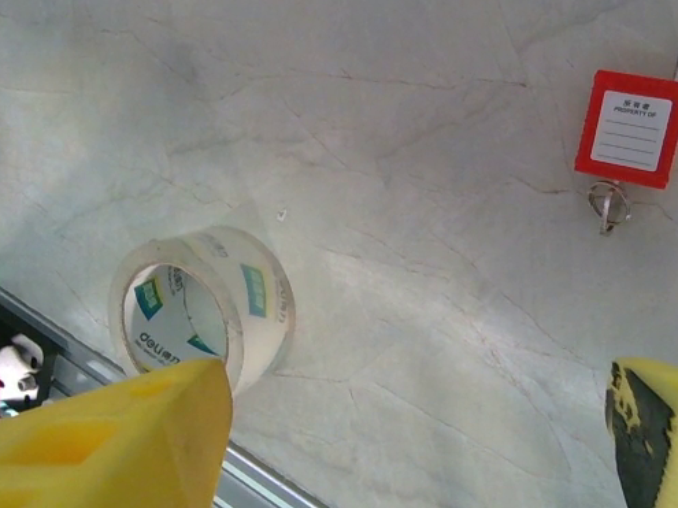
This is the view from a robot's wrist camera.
side offset from the jaws to the tape roll seen at x=160, y=297:
16.0 centimeters to the left
side shift to align with the padlock seen at x=632, y=128:
9.2 centimeters to the right
the padlock seen at x=632, y=128 approach depth from the gripper tips:
14.6 centimeters
